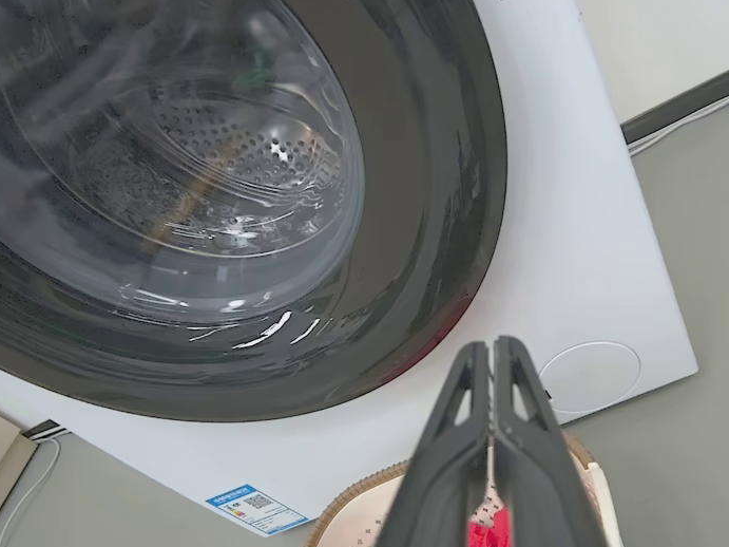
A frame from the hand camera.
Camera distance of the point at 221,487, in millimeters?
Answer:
644mm.
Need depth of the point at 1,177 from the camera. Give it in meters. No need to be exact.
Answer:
0.44m.
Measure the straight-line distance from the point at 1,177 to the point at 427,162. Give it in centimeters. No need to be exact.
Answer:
32cm.
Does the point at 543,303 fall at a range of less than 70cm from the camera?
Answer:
Yes.
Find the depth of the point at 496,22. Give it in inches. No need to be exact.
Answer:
11in.
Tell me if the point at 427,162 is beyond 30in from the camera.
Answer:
No.
